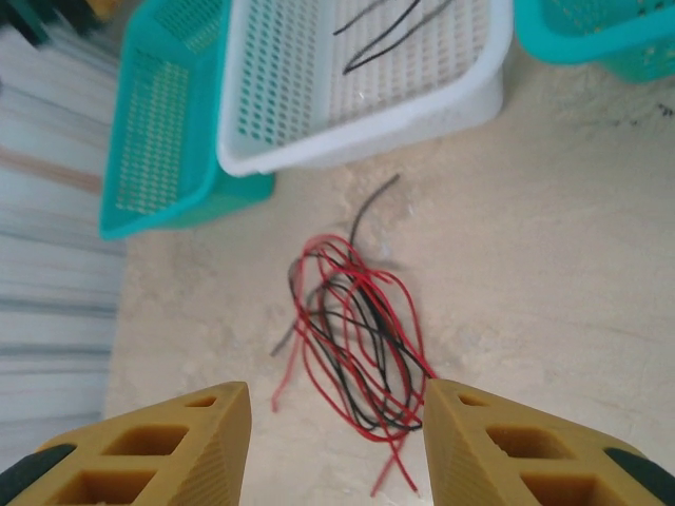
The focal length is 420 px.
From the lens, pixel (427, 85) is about 14.4 in away.
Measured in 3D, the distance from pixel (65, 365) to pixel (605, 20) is 33.0 in.
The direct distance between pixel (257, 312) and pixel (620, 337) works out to 13.4 in.
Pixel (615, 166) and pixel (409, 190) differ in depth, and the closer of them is pixel (615, 166).
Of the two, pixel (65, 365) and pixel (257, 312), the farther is pixel (65, 365).
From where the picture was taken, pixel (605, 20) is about 10.9 in away.
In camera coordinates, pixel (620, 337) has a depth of 9.8 in.
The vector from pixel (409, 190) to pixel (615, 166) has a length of 6.0 in.
